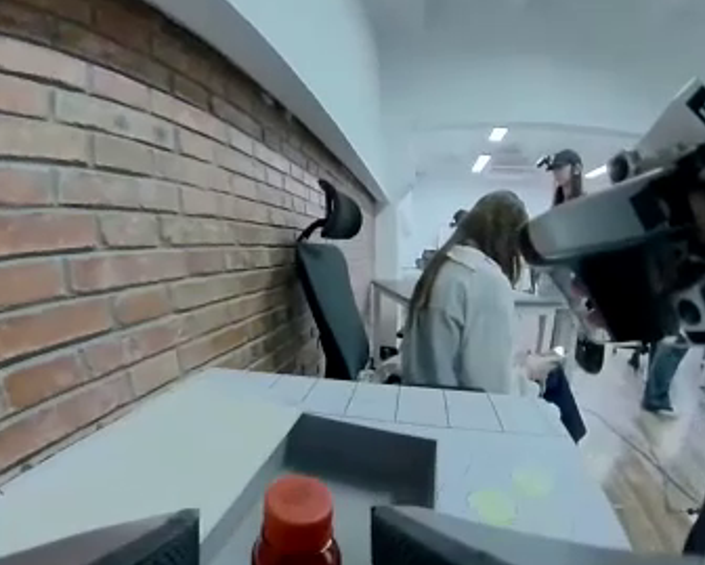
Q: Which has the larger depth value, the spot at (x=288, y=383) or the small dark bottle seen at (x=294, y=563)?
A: spot at (x=288, y=383)
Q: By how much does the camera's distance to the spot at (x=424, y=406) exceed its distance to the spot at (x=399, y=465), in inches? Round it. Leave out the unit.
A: 7
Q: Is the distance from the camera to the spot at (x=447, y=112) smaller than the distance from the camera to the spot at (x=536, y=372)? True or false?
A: False.
